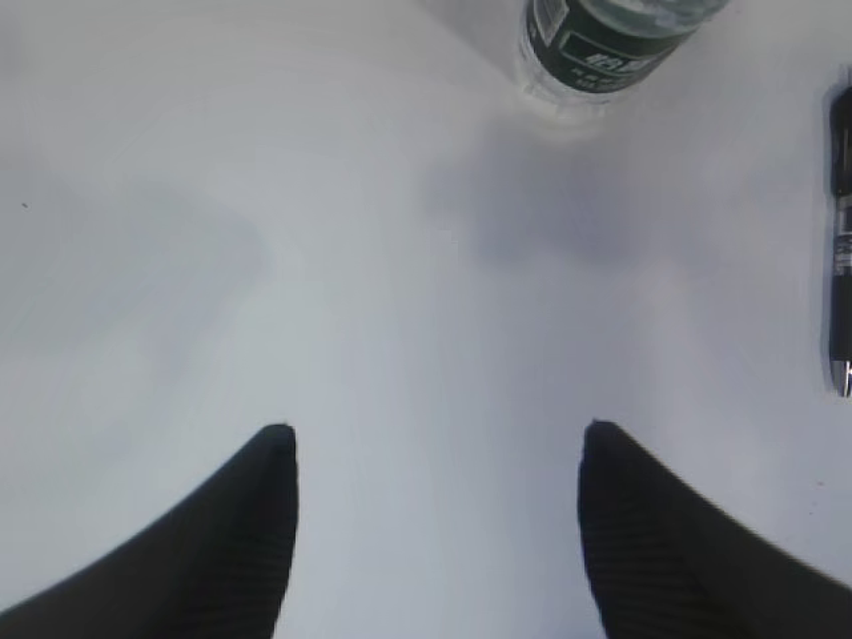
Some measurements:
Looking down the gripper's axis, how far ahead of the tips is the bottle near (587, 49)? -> 0.133 metres.
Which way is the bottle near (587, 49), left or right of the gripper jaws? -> Right.
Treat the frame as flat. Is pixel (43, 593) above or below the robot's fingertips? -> Below.
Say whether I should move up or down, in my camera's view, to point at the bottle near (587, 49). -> Up.
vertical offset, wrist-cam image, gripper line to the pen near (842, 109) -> 0.047 metres up.
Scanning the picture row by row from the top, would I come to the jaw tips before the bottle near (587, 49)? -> No.
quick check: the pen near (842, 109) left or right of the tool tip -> Right.
